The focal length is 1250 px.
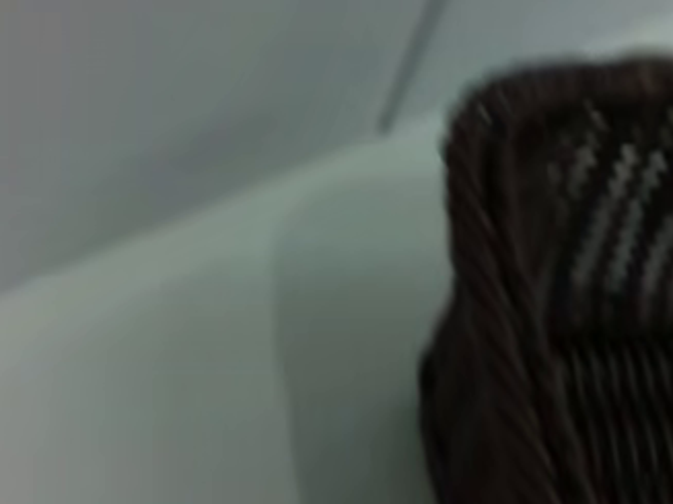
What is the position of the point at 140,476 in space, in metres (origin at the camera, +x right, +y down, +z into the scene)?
(-0.068, 0.079, 0.435)

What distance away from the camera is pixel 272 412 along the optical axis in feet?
1.52

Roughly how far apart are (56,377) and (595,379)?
0.663 ft

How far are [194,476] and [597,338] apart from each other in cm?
16.8

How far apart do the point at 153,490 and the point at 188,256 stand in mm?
99

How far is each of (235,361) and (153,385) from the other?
0.110ft

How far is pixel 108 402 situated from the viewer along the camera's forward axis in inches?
17.66

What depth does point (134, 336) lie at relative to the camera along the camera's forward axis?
466mm

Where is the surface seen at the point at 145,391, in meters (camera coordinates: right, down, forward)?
(-0.070, 0.051, 0.454)

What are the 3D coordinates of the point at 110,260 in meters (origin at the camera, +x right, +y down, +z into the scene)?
(-0.087, 0.003, 0.476)

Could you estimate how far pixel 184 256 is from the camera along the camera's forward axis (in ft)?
1.60

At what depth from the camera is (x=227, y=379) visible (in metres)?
0.47

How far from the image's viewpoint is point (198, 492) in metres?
0.44

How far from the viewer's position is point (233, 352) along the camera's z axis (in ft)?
1.55

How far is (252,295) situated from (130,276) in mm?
48

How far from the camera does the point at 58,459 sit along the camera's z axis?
0.43 m

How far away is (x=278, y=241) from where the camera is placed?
1.655ft
